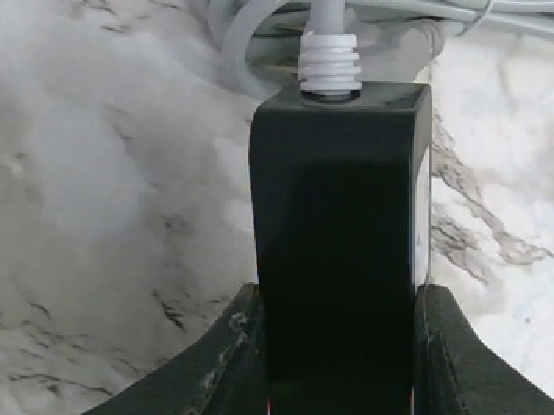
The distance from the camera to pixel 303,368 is 0.138m.
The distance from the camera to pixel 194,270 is 0.229m.
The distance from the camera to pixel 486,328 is 0.283m.
